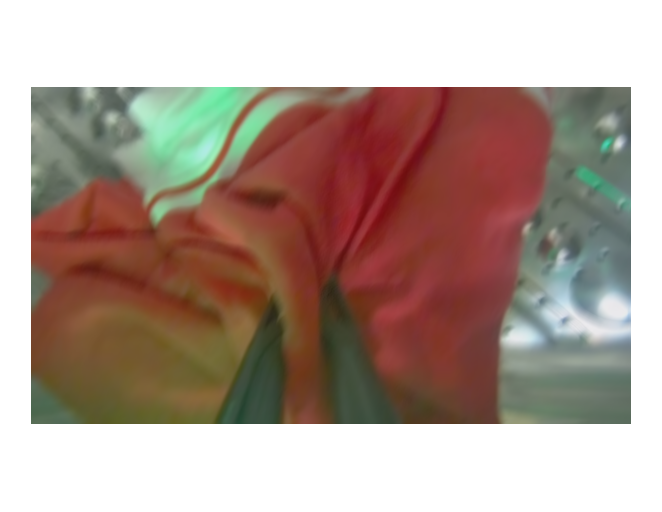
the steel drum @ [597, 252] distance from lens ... 24.0 centimetres
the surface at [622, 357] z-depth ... 24.0 centimetres
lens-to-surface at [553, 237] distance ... 24.7 centimetres
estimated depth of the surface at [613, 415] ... 23.9 centimetres
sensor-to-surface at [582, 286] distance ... 24.7 centimetres
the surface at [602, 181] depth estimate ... 22.7 centimetres
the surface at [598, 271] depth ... 24.1 centimetres
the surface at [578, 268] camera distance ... 24.6 centimetres
